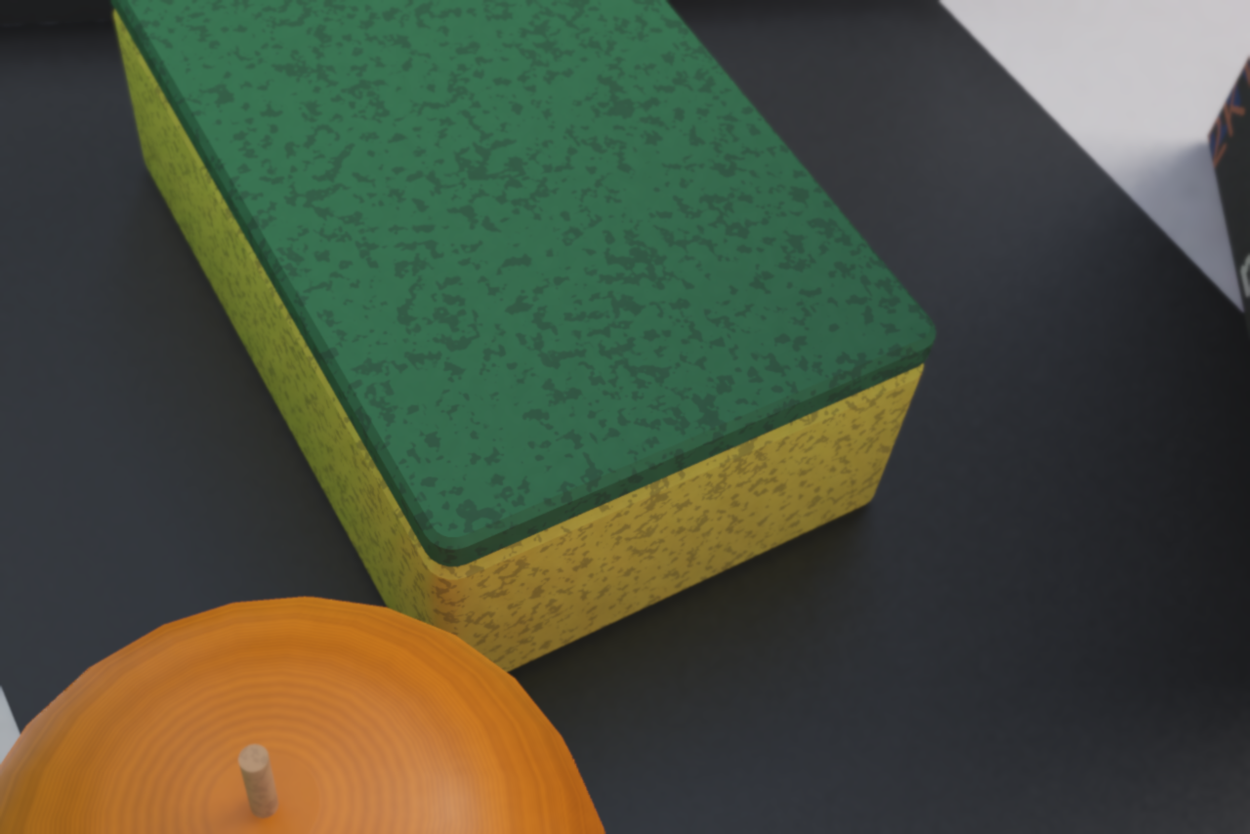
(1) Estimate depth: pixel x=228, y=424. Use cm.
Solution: That's 24.4 cm.
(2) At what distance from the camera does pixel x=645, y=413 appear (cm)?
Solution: About 20.2 cm from the camera.
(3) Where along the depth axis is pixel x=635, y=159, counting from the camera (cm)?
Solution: 22.7 cm.
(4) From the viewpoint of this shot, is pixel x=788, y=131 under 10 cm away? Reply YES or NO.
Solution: NO
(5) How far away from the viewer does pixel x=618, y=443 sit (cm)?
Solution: 19.9 cm from the camera.
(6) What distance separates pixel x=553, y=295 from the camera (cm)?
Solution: Somewhere near 21.1 cm.
